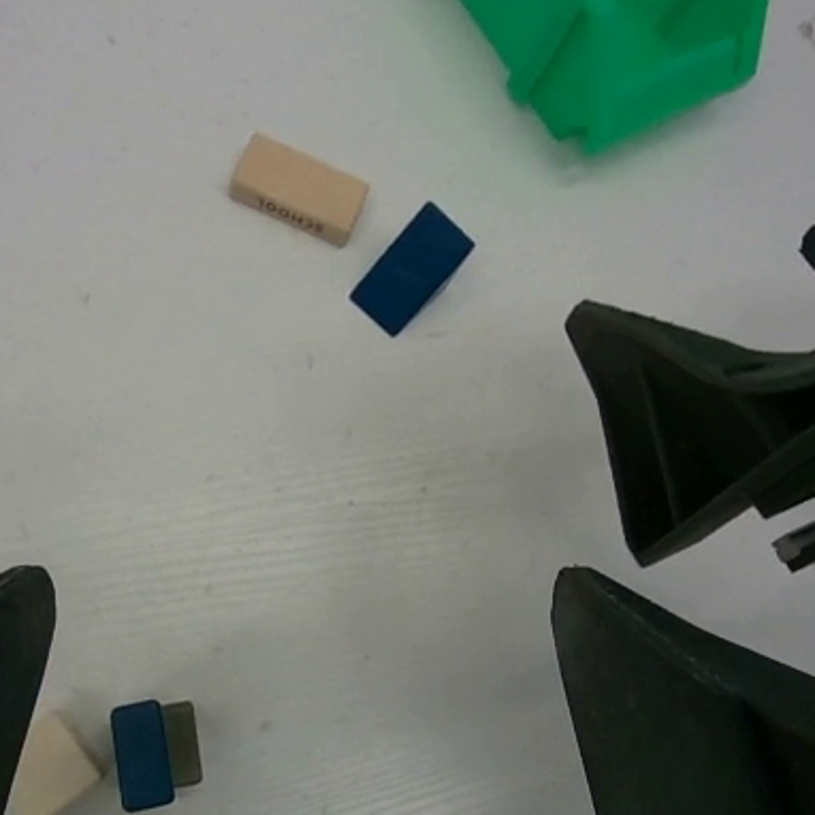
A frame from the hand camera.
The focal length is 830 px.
<question>Along the image's horizontal, which way should someone push the tan block at (286, 184) to move it toward the dark blue block at (423, 259), right or left?</question>
<answer>Right.</answer>
<question>To set a cup at the far right of the pair in the image, next to which object should it go, the dark blue block at (423, 259) or the tan block at (286, 184)?</question>
<answer>The dark blue block.</answer>
